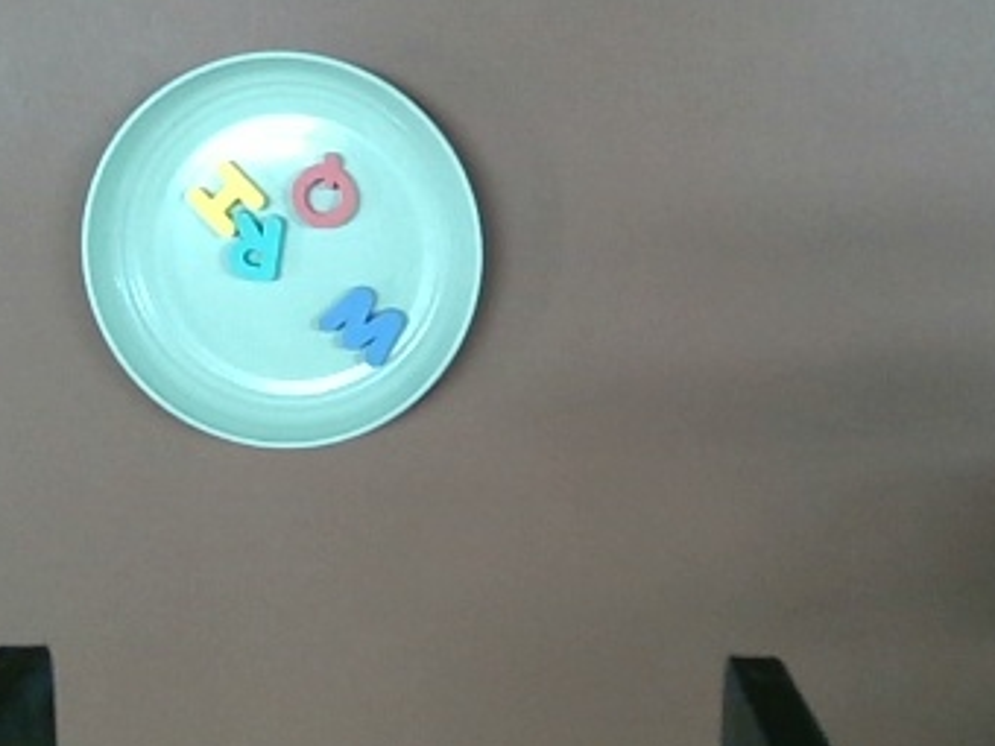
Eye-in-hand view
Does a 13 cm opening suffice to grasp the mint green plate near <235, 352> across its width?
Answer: No
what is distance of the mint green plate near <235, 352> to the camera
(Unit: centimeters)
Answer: 59.3
